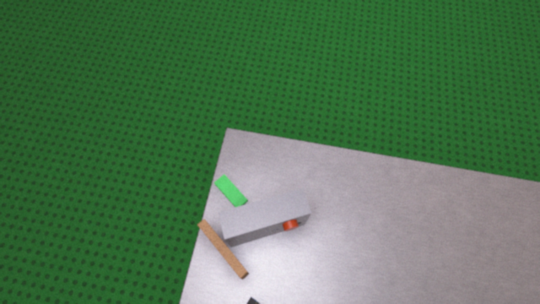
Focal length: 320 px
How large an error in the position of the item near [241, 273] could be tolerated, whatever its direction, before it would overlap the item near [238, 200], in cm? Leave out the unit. 7.5
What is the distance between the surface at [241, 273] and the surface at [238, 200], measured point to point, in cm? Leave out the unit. 18.9
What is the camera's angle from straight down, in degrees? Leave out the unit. 23
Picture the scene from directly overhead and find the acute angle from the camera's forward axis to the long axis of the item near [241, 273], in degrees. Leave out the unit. 44
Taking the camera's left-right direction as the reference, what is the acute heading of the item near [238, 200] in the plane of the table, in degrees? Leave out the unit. 47
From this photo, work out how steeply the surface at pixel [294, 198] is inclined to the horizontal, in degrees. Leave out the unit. 0
